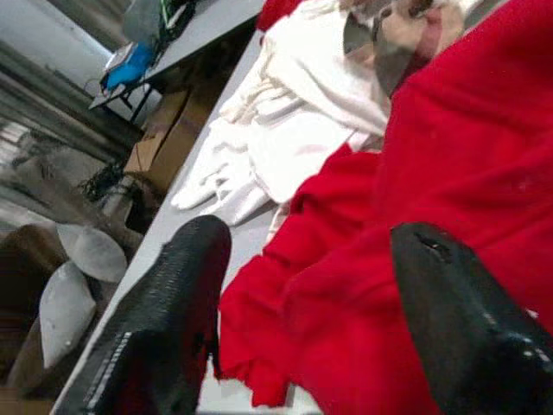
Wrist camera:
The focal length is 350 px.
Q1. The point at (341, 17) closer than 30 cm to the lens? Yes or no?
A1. no

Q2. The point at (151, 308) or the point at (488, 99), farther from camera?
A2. Ranking the point at (151, 308) and the point at (488, 99) by depth, the farther comes out as the point at (488, 99).

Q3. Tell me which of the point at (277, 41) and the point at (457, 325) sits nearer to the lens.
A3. In the comparison between the point at (277, 41) and the point at (457, 325), the closer to the camera is the point at (457, 325).

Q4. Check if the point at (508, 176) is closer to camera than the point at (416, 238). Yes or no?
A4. no

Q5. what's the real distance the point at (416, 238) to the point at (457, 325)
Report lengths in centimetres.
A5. Taking depth into account, the point at (416, 238) and the point at (457, 325) are 2.5 cm apart.

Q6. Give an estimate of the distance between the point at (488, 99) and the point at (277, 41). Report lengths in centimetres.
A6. Going straight from the point at (488, 99) to the point at (277, 41) covers 47.2 cm.

